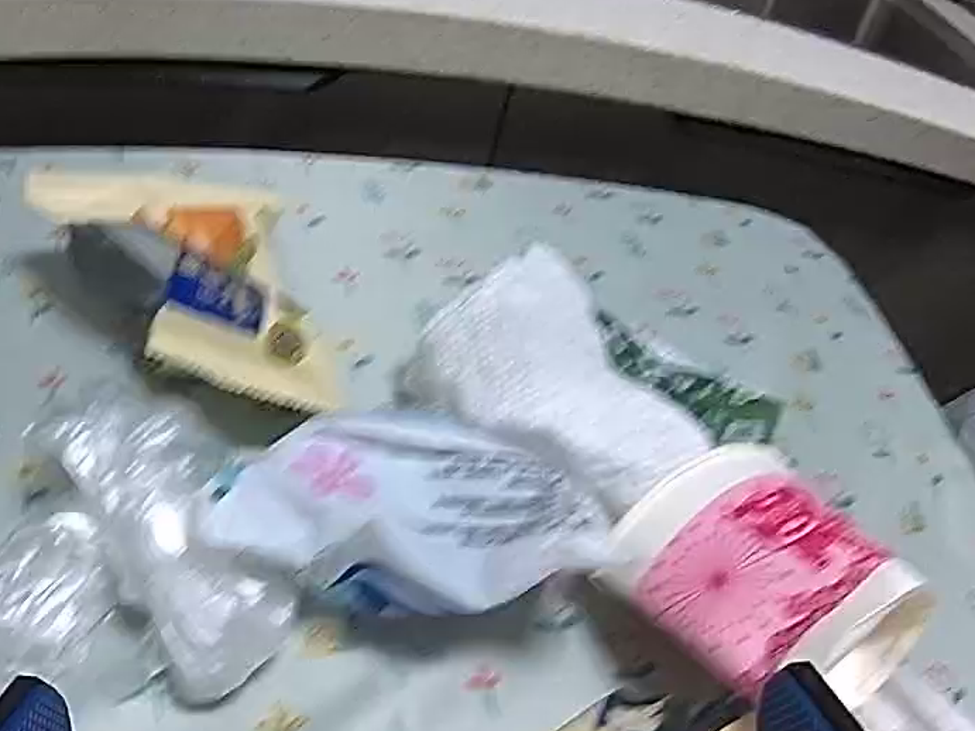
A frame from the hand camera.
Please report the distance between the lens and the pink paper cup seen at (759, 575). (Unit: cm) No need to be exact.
23 centimetres
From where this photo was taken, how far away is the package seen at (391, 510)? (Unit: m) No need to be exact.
0.24 metres
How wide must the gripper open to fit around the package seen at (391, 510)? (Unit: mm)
59 millimetres
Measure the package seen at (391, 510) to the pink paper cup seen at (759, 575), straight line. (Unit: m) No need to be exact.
0.11 metres
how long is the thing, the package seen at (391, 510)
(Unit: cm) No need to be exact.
11 centimetres
